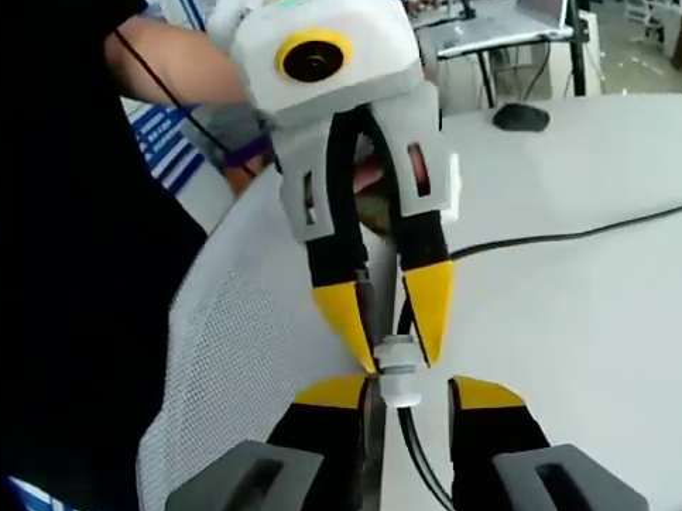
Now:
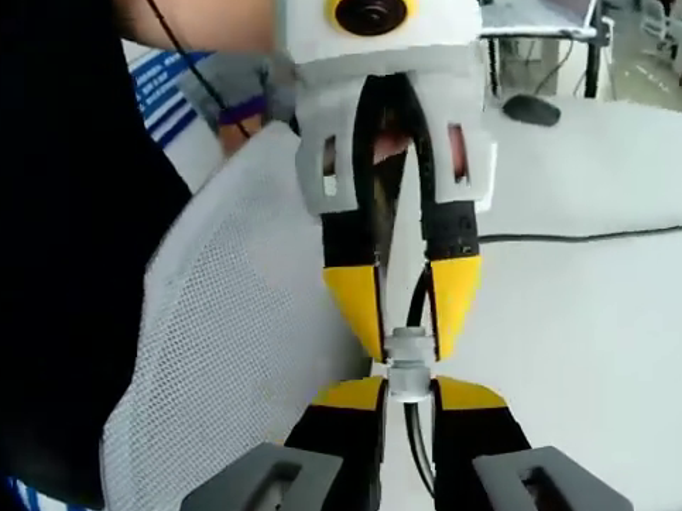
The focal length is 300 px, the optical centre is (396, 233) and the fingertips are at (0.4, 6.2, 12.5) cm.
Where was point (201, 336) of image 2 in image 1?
[225, 364]
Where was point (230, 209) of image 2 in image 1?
[243, 246]
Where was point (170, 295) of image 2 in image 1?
[193, 330]
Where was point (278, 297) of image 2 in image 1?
[297, 322]
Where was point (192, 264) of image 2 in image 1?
[213, 300]
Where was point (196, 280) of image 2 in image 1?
[217, 314]
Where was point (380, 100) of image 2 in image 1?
[351, 133]
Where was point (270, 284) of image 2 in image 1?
[287, 311]
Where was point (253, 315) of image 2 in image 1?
[275, 341]
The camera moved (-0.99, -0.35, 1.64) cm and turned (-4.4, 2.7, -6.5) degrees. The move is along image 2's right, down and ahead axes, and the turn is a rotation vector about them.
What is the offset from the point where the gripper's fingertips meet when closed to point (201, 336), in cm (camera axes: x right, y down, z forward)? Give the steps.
Same point in image 1: (225, 364)
Lens distortion: too large to triangulate
Depth by eye ~ 17.5 cm
Right of the camera ~ -14.3 cm
Down from the camera ~ 7.5 cm
From the fingertips = (right, down, depth) - fingertips = (-14.3, 7.5, 17.5) - (0.4, 6.2, 12.5) = (-14.7, 1.3, 5.0) cm
Between the fingers? no
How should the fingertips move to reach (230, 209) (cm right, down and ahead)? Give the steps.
Same point in image 1: (243, 246)
Lens distortion: too large to triangulate
Depth by eye ~ 22.5 cm
Right of the camera ~ -14.0 cm
Down from the camera ~ -2.0 cm
From the fingertips = (right, down, depth) - fingertips = (-14.0, -2.0, 22.5) - (0.4, 6.2, 12.5) = (-14.4, -8.2, 10.0) cm
Between the fingers? no
